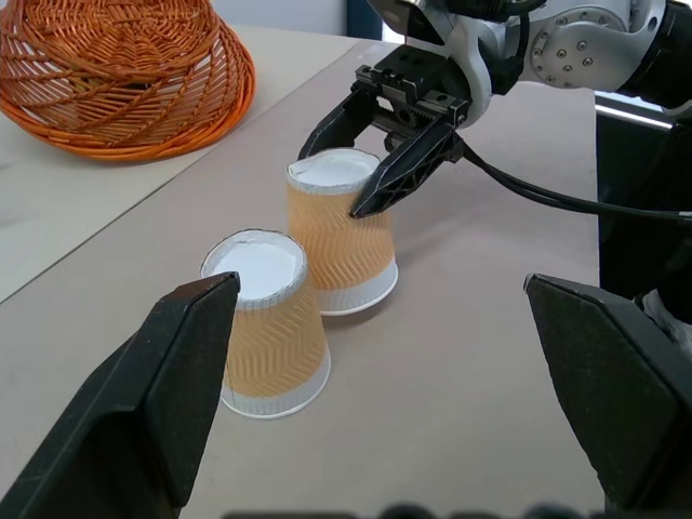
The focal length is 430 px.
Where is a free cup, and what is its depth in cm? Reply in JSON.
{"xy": [270, 324], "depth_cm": 19.6}
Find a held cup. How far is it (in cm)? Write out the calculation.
Pixel: (340, 243)
Opposite edges: (324, 151), (356, 312)
Apparent size = sqrt((356 - 324)^2 + (312 - 151)^2) = 164 px
Actual size ≈ 9.9 cm
Depth = focal length * actual size / apparent size = 430 * 9.9 / 164 = 26.0 cm
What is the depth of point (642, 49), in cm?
25.2
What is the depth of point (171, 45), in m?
0.417
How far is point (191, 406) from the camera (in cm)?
7.2
